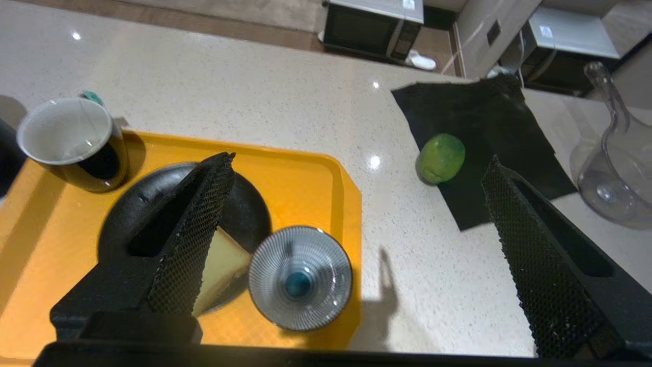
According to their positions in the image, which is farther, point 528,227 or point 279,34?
point 279,34

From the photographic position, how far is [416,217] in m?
0.49

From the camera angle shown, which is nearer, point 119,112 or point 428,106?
point 119,112

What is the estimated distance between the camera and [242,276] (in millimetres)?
408

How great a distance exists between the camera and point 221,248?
39.7cm

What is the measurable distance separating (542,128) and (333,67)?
41.0 centimetres

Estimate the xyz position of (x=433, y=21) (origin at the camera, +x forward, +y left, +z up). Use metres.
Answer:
(2.131, -0.678, 1.044)

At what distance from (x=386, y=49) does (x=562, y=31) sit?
97.9cm

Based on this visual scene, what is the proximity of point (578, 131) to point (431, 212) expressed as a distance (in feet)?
1.23

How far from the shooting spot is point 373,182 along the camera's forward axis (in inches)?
19.99

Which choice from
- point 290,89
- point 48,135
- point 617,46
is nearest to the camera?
point 48,135

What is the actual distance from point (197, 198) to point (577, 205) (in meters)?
0.65

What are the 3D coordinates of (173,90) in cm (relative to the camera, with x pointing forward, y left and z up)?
(52.6, 24.9, 14.8)

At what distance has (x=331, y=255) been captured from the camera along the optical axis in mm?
399

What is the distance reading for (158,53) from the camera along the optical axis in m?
0.56

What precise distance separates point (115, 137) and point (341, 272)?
308 mm

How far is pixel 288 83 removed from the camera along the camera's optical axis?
572mm

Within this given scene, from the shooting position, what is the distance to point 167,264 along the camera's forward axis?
0.249ft

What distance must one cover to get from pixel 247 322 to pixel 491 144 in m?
0.49

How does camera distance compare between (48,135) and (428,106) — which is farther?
(428,106)

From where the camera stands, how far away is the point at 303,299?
15.88 inches

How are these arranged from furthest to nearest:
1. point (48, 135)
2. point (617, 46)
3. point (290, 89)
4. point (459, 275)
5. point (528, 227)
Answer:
1. point (617, 46)
2. point (290, 89)
3. point (459, 275)
4. point (48, 135)
5. point (528, 227)

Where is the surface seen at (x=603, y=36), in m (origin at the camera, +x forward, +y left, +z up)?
(1.836, -1.538, 0.816)
